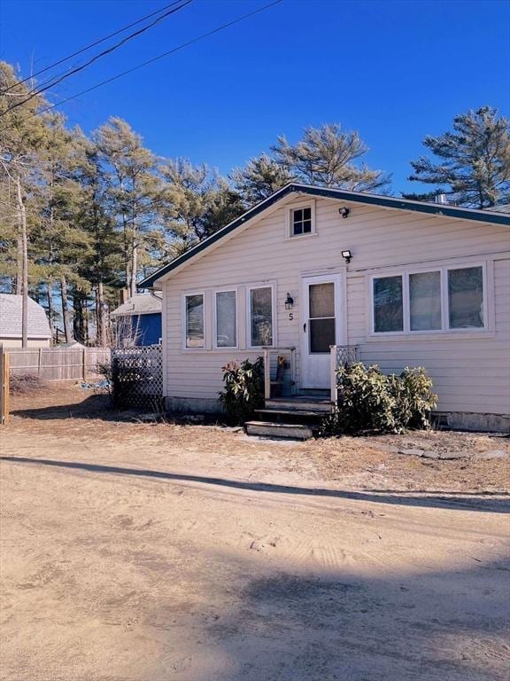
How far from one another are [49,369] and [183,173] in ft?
71.4

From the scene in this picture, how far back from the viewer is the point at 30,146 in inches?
754

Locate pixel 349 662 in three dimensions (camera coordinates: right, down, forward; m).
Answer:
(0.47, 1.61, 2.65)

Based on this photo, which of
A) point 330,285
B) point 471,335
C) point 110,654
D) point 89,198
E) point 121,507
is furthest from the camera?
point 89,198

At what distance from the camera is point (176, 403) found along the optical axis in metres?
12.8

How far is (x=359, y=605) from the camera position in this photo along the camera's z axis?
127 inches

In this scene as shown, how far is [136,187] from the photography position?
36062mm

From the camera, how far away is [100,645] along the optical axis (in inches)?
114

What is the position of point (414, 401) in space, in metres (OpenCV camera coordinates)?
(2.68, 1.02, 8.87)

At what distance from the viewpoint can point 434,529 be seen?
4453mm

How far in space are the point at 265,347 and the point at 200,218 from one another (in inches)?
1136

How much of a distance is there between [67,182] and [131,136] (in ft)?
40.3

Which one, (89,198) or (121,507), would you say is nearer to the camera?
(121,507)

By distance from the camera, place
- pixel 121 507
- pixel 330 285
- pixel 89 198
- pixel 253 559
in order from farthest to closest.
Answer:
pixel 89 198, pixel 330 285, pixel 121 507, pixel 253 559

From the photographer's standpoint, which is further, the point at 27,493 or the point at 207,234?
the point at 207,234

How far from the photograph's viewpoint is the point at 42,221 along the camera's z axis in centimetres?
2164

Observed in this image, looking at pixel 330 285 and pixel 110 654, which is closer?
pixel 110 654

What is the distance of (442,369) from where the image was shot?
925 centimetres

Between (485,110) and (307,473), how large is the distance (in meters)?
28.5

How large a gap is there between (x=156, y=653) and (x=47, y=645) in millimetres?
641

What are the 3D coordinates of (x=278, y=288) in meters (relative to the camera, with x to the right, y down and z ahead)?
(0.50, -1.10, 11.22)

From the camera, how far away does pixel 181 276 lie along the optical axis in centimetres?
1268

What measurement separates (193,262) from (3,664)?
10293 mm
